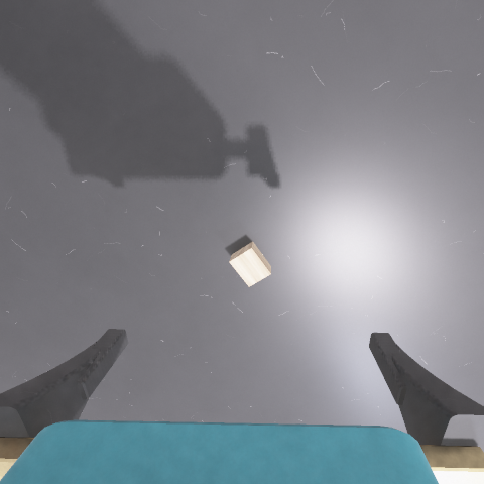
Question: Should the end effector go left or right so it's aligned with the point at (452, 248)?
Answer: Right

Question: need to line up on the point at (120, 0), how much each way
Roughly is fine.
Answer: 9 centimeters to the left, then 17 centimeters up

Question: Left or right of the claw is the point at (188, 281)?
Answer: Left

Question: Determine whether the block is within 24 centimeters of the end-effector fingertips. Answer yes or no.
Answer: Yes

